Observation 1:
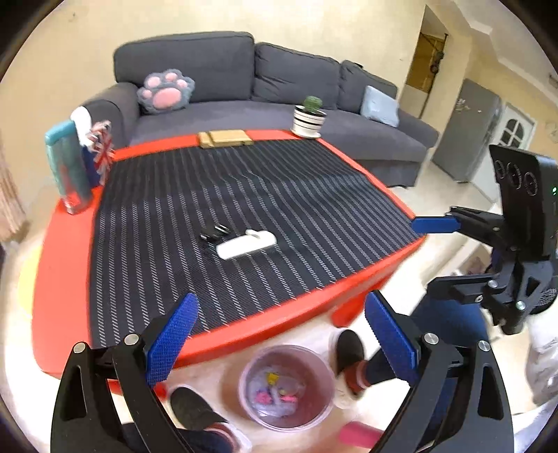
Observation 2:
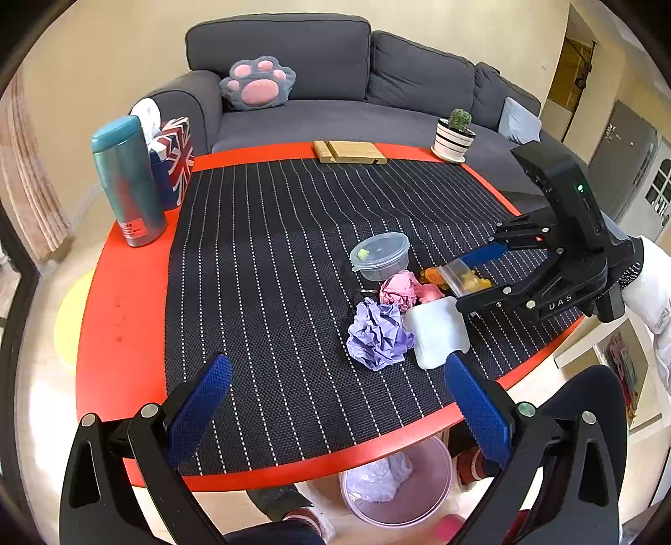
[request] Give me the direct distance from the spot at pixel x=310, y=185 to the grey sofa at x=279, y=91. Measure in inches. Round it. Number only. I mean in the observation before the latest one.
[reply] 41
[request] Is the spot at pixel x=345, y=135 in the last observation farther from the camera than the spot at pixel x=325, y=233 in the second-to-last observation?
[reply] yes
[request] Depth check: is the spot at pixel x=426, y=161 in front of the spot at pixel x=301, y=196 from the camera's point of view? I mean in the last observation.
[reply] no
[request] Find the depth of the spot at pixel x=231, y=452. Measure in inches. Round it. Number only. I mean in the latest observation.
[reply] 6
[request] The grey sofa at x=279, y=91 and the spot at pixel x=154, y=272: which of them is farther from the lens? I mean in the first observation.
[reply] grey sofa at x=279, y=91
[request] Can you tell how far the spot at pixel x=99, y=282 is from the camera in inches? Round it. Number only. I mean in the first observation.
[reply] 7
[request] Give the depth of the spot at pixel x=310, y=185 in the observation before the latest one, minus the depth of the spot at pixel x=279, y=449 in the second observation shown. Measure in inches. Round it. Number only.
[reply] 10
